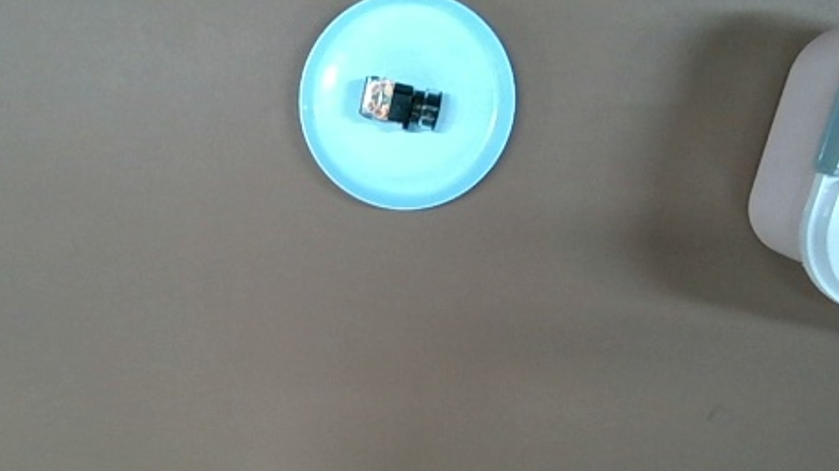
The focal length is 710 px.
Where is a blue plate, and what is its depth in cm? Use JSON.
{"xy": [412, 37], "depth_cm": 60.6}
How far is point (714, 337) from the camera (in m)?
0.654
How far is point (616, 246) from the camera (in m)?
0.642
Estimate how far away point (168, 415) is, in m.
0.691
